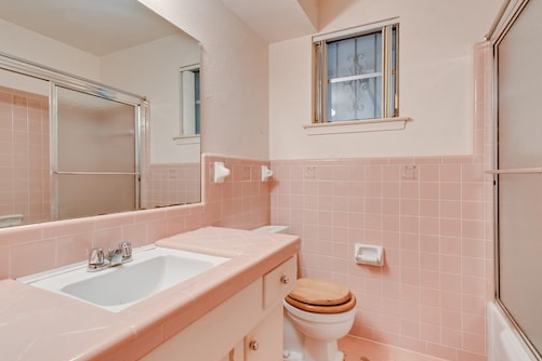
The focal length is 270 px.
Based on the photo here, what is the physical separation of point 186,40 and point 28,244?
111 cm

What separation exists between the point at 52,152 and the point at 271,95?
1576 mm

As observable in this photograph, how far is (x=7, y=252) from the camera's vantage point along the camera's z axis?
0.75m

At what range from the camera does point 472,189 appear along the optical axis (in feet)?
5.14

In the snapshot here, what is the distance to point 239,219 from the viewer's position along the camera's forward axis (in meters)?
1.76

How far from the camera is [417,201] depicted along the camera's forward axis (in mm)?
1698

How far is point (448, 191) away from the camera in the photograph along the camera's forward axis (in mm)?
1619

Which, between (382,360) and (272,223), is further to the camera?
(272,223)

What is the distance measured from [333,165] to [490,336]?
131cm

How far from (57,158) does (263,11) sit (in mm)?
1460

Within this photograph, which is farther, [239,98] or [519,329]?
[239,98]

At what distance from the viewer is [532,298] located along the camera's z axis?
1.08m

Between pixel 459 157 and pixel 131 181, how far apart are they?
176 cm

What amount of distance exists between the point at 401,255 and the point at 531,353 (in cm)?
76

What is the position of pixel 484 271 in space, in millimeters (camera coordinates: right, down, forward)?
(1234, 527, 1551)

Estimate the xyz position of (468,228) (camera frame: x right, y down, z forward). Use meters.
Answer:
(1.17, 0.28, 1.58)

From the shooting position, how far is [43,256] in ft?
2.70

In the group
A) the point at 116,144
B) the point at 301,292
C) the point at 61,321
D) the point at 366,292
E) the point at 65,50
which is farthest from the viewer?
the point at 366,292

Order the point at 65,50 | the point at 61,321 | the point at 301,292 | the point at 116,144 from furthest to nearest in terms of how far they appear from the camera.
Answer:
the point at 301,292 > the point at 116,144 > the point at 65,50 > the point at 61,321

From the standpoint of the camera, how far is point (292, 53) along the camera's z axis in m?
2.08

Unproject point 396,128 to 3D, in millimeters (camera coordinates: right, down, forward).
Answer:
(822, -344, 1747)

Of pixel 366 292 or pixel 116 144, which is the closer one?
pixel 116 144

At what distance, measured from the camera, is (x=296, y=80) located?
6.77 feet
